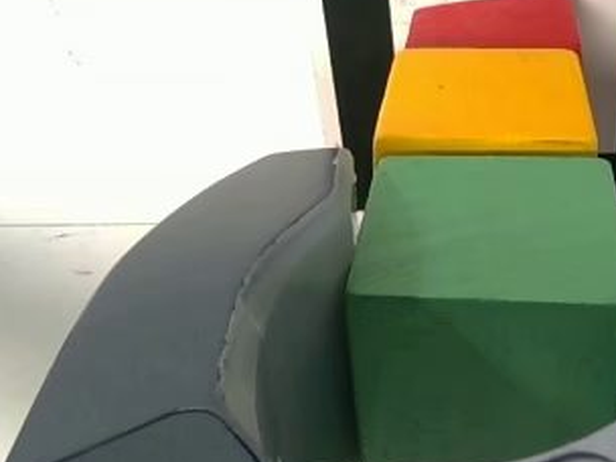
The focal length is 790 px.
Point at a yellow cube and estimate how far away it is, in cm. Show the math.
Position in the image: (456, 102)
Opposite edges: (382, 106), (586, 99)
Span in the image = √((586 − 382)² + (106 − 99)²) = 204 px
Physical span ≈ 3.8 cm
Distance from the camera = focal length × physical span ÷ span in the image = 790 × 3.8 ÷ 204 = 14.7 cm
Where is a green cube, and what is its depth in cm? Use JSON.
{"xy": [491, 294], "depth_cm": 10.1}
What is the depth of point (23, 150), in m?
0.26
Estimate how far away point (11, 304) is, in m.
0.30
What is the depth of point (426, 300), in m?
0.10
